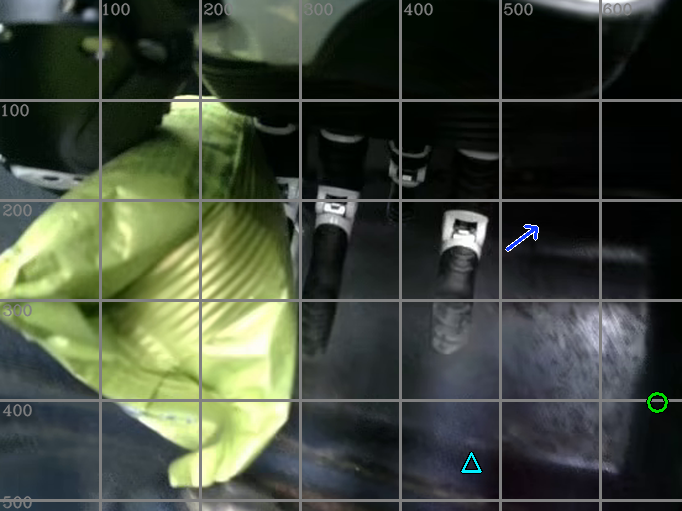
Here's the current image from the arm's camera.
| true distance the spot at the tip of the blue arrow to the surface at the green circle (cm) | 12 |
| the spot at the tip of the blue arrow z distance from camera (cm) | 25 |
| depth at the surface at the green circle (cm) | 19 |
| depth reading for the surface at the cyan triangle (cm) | 24 |
